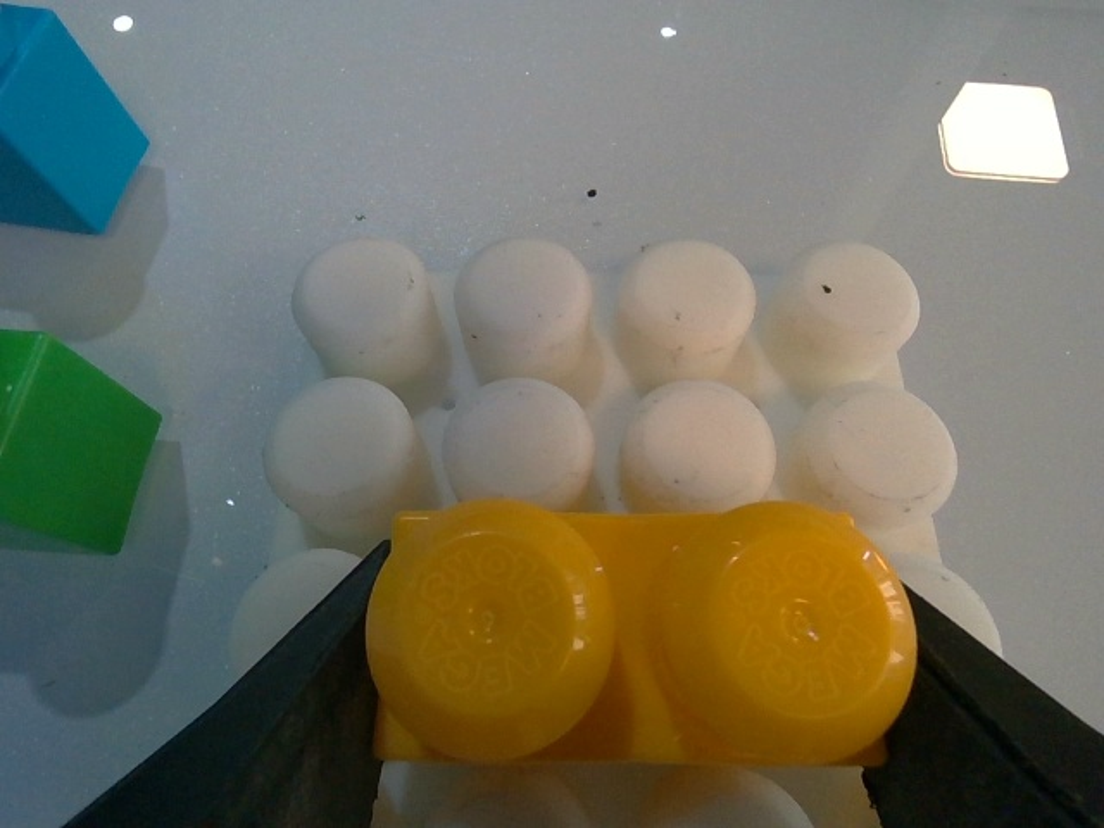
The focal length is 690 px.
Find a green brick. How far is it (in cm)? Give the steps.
Position in the image: (61, 440)
Edge pixels: (33, 528), (85, 361)
Size in pixels = √((85 - 33)² + (528 - 361)²) = 175 px
Physical size ≈ 3.1 cm
Depth = focal length · physical size / size in pixels = 690 · 3.1 / 175 = 12.2 cm
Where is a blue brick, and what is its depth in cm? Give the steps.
Position in the image: (61, 121)
Edge pixels: (75, 40), (75, 232)
Size in pixels = 232 - 40 = 192 px
Physical size ≈ 4.3 cm
Depth = focal length · physical size / size in pixels = 690 · 4.3 / 192 = 15.5 cm
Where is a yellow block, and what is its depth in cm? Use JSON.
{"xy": [639, 630], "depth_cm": 8.0}
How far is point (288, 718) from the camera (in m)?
0.064
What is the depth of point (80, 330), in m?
0.161
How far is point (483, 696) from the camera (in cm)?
6.9
